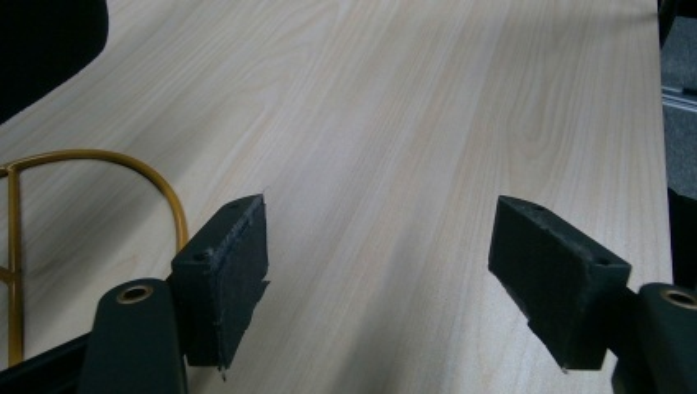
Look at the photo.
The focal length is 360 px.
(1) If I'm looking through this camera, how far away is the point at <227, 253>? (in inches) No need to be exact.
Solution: 3 inches
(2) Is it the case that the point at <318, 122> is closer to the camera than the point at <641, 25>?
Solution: Yes
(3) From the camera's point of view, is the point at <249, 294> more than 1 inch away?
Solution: Yes
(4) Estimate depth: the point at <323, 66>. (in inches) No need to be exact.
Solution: 10 inches
